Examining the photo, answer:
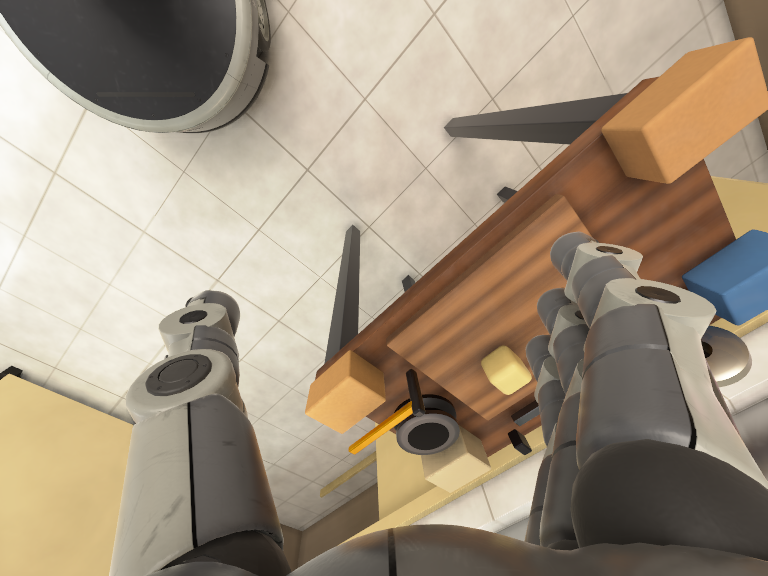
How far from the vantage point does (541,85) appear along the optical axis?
1036mm

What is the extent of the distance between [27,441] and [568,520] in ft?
7.001

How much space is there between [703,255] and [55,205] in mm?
1858

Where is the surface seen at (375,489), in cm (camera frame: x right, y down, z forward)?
(-6.0, 142.8, 208.6)

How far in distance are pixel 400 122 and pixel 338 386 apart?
3.244 ft

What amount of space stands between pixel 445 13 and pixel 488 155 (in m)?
0.460

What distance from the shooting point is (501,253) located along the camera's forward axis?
377 millimetres

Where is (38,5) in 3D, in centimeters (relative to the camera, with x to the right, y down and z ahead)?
(-79.2, -64.8, 67.5)

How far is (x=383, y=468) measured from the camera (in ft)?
3.534

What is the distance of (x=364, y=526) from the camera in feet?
6.433

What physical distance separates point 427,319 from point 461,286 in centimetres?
6.7

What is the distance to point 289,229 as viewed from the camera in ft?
3.996

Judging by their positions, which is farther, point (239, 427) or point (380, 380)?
point (380, 380)

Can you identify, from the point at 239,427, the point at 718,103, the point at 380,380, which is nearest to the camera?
the point at 239,427

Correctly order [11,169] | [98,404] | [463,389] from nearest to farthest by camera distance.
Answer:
[463,389] < [11,169] < [98,404]

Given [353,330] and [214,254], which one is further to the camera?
[214,254]

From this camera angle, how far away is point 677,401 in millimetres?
47

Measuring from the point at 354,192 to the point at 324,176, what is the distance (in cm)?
12.7

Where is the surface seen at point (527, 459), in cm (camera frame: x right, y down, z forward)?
(34.5, 41.3, 70.9)

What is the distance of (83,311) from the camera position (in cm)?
133.3

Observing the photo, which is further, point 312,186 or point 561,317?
point 312,186

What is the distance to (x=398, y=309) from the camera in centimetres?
43.4

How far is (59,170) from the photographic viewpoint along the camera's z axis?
1.064m
